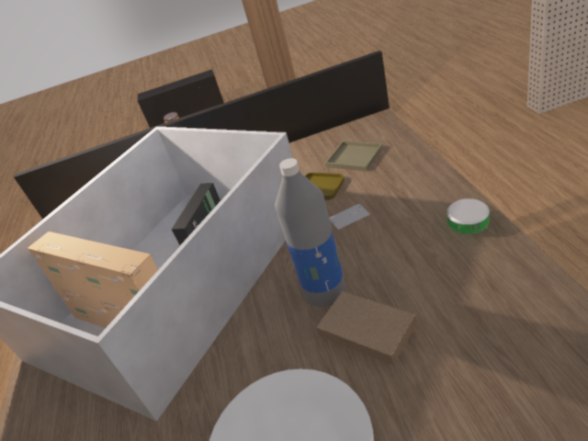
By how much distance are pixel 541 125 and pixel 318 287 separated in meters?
2.046

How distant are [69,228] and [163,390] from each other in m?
0.462

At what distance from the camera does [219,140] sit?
4.037ft

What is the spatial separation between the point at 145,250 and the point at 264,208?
0.382m

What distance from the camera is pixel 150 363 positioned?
2.783ft

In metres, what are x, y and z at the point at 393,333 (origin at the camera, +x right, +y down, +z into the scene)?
(0.173, 0.195, 0.873)

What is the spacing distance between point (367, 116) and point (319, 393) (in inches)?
39.24

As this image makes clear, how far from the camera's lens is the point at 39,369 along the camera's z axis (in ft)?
3.431

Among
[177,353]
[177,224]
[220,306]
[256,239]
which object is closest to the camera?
[177,353]

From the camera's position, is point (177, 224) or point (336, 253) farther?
point (177, 224)

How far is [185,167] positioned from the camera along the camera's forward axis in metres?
1.365

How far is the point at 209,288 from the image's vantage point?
95.9 cm

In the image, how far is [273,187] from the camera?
110.9cm

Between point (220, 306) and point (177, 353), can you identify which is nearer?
point (177, 353)

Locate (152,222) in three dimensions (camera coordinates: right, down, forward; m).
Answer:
(-0.377, 0.006, 1.344)

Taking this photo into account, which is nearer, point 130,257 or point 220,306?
point 130,257

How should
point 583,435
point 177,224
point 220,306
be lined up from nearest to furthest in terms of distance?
point 583,435
point 220,306
point 177,224

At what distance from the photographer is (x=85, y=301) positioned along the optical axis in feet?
3.443

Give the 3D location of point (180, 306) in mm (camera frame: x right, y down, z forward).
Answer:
(-202, 153, 896)

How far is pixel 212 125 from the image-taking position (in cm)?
148.1

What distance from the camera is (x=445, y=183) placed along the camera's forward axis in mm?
1208

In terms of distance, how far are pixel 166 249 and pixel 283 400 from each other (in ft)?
1.850

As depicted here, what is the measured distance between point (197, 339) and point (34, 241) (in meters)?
0.422
